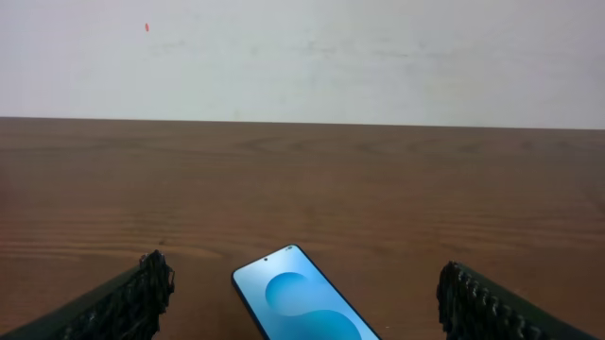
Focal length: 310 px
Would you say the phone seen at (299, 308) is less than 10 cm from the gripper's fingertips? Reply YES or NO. NO.
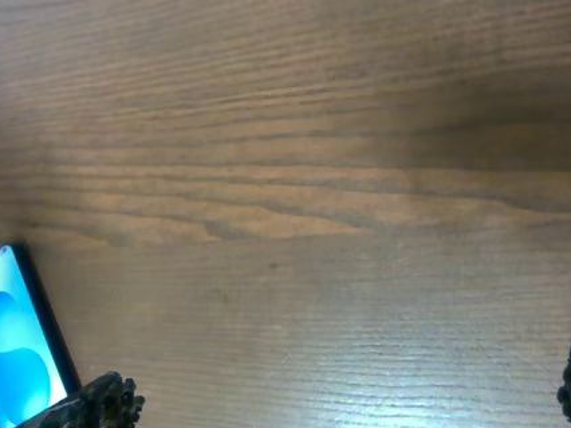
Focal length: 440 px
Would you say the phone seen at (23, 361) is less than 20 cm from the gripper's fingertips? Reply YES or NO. NO.
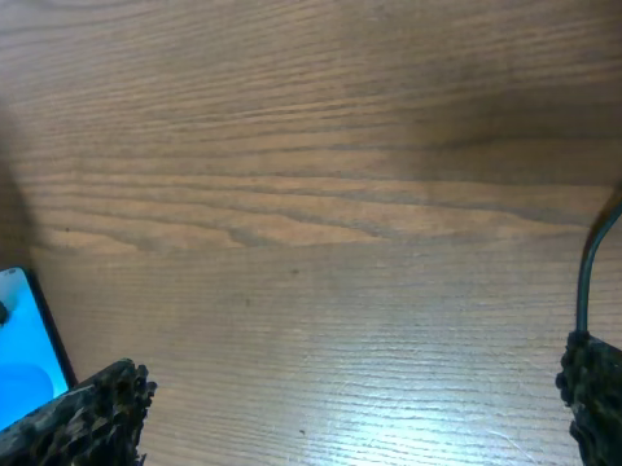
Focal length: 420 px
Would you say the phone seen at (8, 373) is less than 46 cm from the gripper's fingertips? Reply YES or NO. YES.
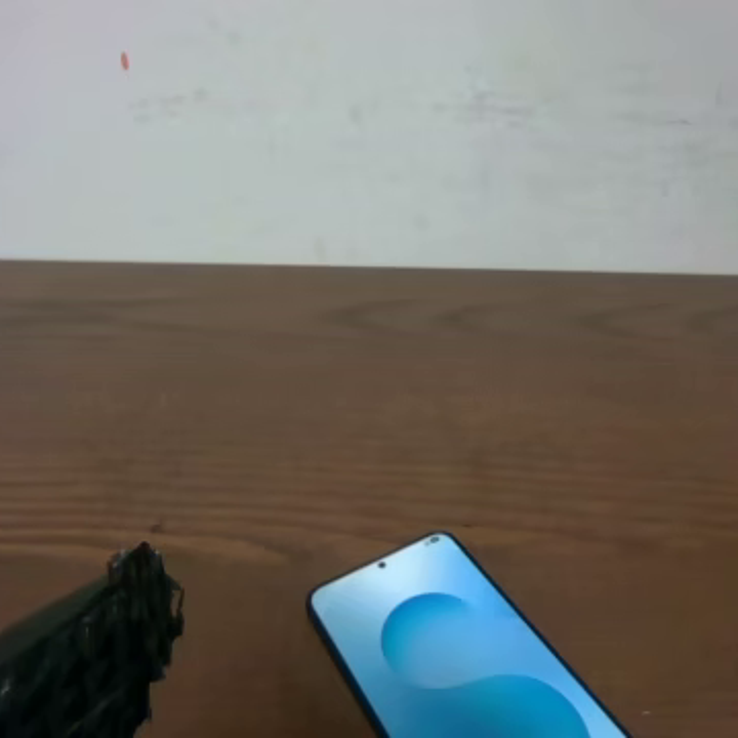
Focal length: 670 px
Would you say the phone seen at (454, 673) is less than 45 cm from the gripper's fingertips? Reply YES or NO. YES.
